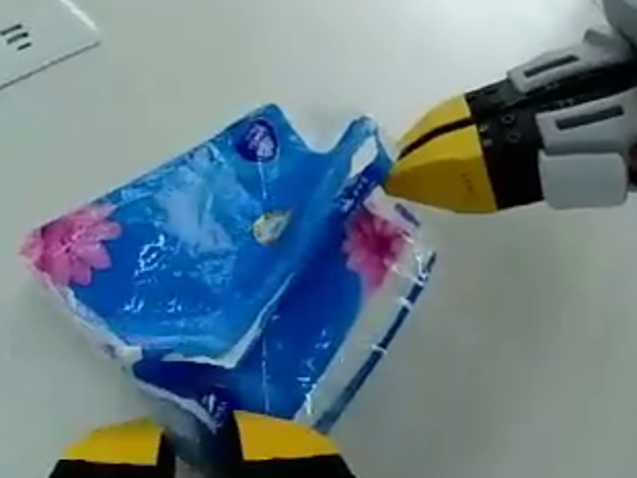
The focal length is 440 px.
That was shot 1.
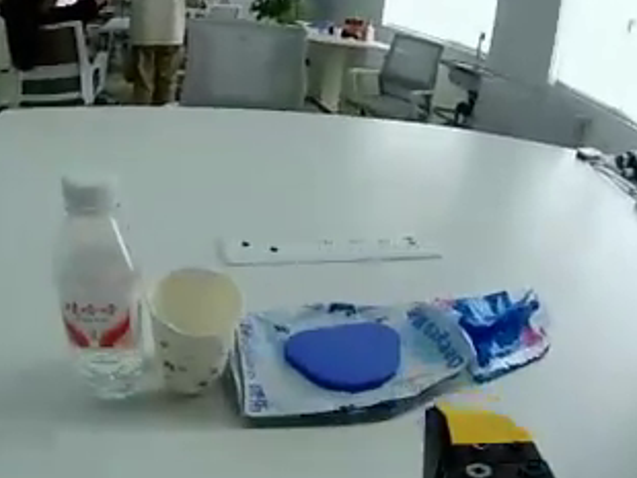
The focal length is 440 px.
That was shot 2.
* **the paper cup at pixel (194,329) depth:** 287 mm
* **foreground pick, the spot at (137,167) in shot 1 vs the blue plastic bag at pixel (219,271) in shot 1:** the blue plastic bag at pixel (219,271) in shot 1
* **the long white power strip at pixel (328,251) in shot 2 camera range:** 522 mm
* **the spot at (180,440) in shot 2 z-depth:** 271 mm
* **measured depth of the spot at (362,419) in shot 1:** 149 mm
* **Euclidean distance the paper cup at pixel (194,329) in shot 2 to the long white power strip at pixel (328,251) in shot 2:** 258 mm
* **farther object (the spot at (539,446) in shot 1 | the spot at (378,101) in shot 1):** the spot at (378,101) in shot 1
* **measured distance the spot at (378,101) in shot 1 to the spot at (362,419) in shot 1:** 164 mm
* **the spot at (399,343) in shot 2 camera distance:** 390 mm
